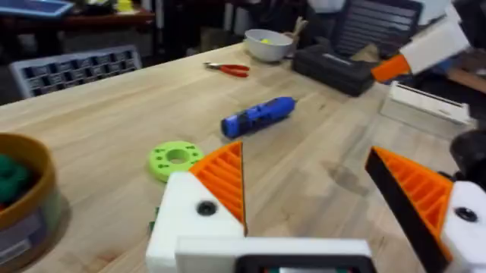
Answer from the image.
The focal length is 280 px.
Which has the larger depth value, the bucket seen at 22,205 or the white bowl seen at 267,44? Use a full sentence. Of the bucket seen at 22,205 and the white bowl seen at 267,44, the more remote from the camera is the white bowl.
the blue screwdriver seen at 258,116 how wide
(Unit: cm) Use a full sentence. Edge to edge, the blue screwdriver seen at 258,116 spans 5.2 centimeters.
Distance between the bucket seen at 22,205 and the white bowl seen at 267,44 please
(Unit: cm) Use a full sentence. The distance separating the bucket seen at 22,205 and the white bowl seen at 267,44 is roughly 73.1 centimeters.
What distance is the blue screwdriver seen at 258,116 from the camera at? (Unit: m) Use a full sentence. The blue screwdriver seen at 258,116 appears at a camera distance of 0.558 meters.
